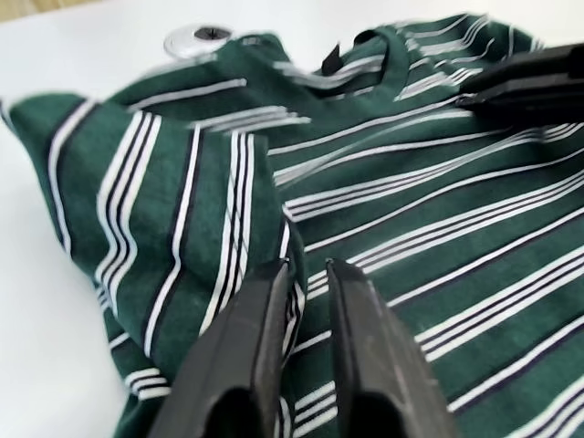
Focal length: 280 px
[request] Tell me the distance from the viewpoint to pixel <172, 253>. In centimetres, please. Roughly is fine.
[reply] 10
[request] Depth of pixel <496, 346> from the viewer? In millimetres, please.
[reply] 113
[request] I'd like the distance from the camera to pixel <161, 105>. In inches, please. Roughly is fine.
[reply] 6
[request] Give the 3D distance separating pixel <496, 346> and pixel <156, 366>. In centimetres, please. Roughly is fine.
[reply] 13
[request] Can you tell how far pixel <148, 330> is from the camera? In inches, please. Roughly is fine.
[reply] 3
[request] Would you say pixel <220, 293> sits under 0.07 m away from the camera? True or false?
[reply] false
